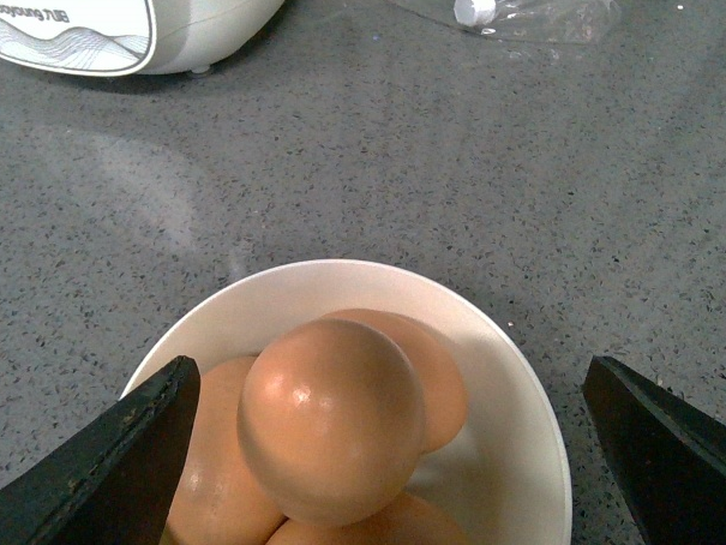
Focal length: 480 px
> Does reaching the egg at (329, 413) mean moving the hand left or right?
left
